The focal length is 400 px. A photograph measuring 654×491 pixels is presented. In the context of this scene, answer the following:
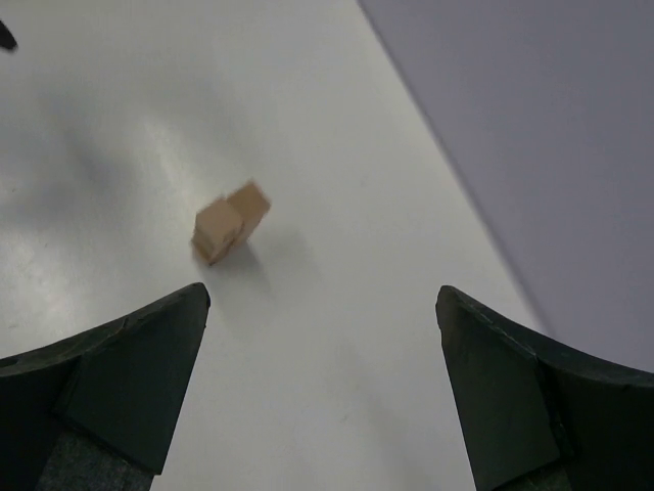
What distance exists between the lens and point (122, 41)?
1.640 feet

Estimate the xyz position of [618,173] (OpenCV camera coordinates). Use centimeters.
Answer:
(30.0, -7.4, 42.0)

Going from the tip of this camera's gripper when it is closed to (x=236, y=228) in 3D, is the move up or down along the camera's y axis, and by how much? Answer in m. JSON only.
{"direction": "up", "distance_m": 0.032}

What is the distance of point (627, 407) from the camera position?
0.051m

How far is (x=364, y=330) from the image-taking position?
515 mm

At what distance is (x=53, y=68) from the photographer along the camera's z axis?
47.2cm

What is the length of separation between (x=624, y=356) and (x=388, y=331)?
0.307 metres

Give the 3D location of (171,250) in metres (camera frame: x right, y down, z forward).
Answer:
(-0.193, 0.008, 0.470)

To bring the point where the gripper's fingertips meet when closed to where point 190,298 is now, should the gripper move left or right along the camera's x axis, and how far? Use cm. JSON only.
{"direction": "left", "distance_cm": 4.3}

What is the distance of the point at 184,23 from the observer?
527 millimetres

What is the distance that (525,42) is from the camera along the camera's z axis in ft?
1.460

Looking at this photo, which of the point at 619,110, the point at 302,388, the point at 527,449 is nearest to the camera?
the point at 527,449

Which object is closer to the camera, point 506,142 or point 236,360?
point 236,360

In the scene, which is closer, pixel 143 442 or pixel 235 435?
pixel 143 442

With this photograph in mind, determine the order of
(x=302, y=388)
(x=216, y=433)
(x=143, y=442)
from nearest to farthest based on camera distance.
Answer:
(x=143, y=442)
(x=216, y=433)
(x=302, y=388)

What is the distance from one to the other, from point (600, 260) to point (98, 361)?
1.794 feet

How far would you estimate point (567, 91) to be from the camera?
42.9cm

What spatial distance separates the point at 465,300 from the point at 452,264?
46.2 centimetres

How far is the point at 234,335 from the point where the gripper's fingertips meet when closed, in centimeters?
35.3

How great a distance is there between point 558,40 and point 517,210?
22.2cm

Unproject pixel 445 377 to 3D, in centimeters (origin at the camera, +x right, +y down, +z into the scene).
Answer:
(14.6, 17.9, 53.3)

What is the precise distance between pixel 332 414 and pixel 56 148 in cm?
44.9

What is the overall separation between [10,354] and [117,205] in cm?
18.6

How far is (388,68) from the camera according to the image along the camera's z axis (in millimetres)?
601

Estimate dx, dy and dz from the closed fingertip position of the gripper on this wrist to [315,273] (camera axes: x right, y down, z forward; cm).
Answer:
(-2.0, 2.0, 36.2)

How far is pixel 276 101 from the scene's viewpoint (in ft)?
1.776
